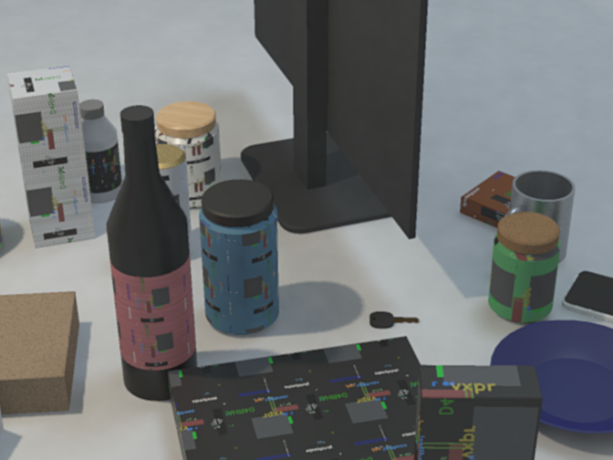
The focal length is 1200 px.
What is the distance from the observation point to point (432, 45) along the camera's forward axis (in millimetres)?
1901

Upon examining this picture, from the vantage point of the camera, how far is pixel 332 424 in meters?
1.103

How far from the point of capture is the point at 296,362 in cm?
117.9

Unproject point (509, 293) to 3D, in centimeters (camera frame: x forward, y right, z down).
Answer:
(127.2, 21.4, 6.7)

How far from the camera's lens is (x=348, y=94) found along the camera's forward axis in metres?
1.378

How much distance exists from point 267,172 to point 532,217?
0.400 m

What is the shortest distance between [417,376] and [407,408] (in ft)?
0.157

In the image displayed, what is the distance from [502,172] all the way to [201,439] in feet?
1.988

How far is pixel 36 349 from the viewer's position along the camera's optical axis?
1187 millimetres

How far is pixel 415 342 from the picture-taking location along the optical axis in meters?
1.266

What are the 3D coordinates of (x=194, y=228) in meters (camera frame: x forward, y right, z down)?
(1.454, -0.136, -0.002)

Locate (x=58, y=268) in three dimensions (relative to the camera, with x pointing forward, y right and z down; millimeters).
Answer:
(1384, -287, 45)

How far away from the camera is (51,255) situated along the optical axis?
1408 mm

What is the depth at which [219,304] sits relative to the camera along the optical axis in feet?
4.120

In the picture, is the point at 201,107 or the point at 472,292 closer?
the point at 472,292

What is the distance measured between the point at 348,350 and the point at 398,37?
316 mm

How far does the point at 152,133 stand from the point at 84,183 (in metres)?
0.354

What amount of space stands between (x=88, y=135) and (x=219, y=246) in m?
0.329

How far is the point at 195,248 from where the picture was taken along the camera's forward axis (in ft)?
4.651
